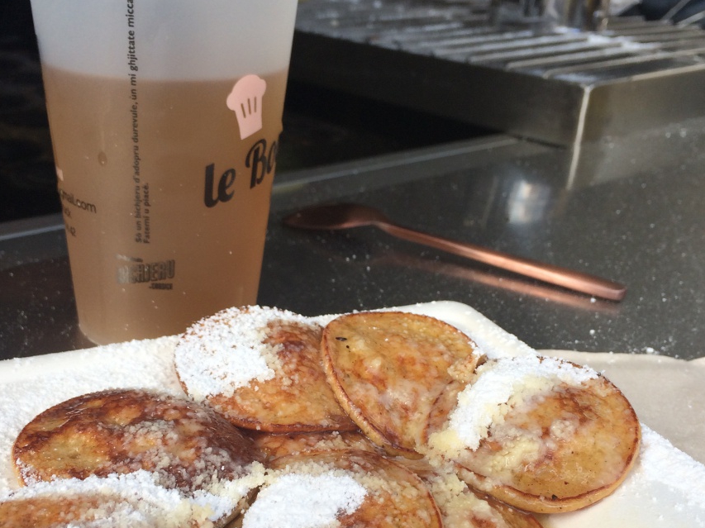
<question>What's the distance from my viewpoint to the copper spoon located at (445, 245) (inches)? Roughly is fine. Spell it out.</question>
<answer>nineteen inches</answer>
<question>How do the point at (31, 519) and the point at (605, 520) compare, which is closer to the camera?</question>
<answer>the point at (31, 519)</answer>
<question>Distance of the copper spoon located at (445, 245) relative to the frosted plastic cup located at (160, 98) (inches)? Roughly is fine. Spell it out.</question>
<answer>seven inches</answer>
<question>Order the point at (512, 478) and the point at (217, 264) by distance to the camera: which is closest?</question>
<answer>the point at (512, 478)</answer>
<question>If I'm looking through this camera, how far away is the frosted plastic cup located at (160, 98) (inches)? Roughly is fine. Spell it out.</question>
<answer>thirteen inches</answer>
<question>Straight-line distance, the point at (31, 519) to the point at (512, 478) (inches)? Roughly is fine. Spell it out.</question>
<answer>five inches</answer>
